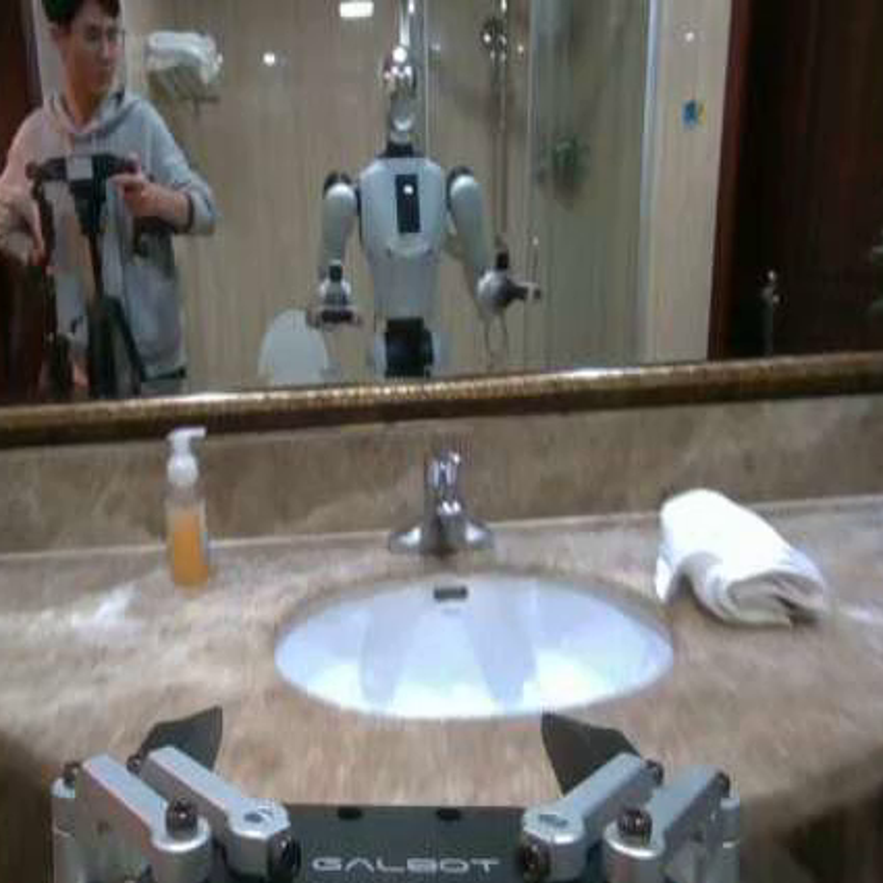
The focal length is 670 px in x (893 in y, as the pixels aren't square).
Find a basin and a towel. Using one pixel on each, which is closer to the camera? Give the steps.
Basin: pixel (476, 643), depth ≈ 80.1 cm
Towel: pixel (736, 557), depth ≈ 71.3 cm
Compare the depths: 71.3 < 80.1
Closer to the camera: towel
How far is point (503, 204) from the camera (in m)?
2.83
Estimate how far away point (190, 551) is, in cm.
87.6
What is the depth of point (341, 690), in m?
0.68
